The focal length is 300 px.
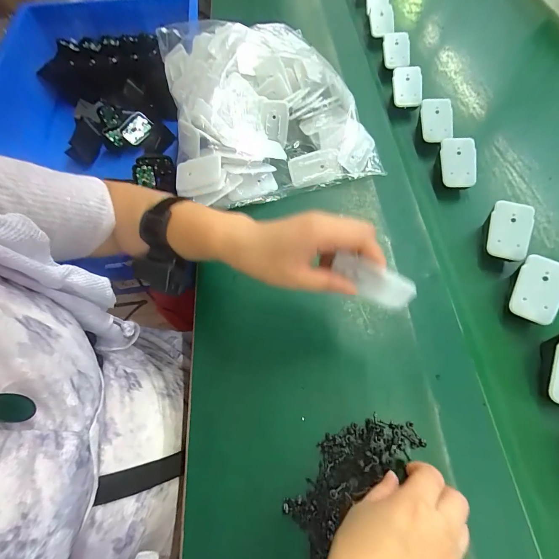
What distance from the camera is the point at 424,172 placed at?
1.488 ft

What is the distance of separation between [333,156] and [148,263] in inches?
10.93

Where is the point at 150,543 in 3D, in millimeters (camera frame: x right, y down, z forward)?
(-127, 259, 298)

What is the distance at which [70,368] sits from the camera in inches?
8.81

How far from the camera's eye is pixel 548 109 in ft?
2.506

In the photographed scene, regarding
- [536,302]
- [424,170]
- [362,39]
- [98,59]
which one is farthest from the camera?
[98,59]

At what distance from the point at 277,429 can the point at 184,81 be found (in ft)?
1.706

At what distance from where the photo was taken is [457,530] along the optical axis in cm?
21.0

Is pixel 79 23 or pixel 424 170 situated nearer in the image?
pixel 424 170

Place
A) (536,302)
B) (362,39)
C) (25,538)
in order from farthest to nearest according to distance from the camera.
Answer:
(362,39) → (536,302) → (25,538)

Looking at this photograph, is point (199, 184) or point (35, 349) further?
point (199, 184)

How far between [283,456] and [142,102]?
27.55 inches

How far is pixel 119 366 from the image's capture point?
1.134 ft

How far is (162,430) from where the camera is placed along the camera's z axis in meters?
0.330

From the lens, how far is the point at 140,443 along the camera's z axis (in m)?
0.307

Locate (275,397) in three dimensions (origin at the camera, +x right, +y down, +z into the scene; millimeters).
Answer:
(-6, 159, 411)

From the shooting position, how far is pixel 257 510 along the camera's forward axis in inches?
14.54

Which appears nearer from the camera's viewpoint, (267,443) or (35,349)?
(35,349)

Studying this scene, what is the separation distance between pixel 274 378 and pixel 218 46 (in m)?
0.491

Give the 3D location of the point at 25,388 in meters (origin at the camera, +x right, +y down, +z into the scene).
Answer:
(-0.162, 0.069, 0.194)

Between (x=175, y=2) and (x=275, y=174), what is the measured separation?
18.83 inches

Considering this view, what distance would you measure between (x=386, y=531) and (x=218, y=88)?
0.511 meters

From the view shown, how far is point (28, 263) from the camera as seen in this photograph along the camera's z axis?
0.732ft
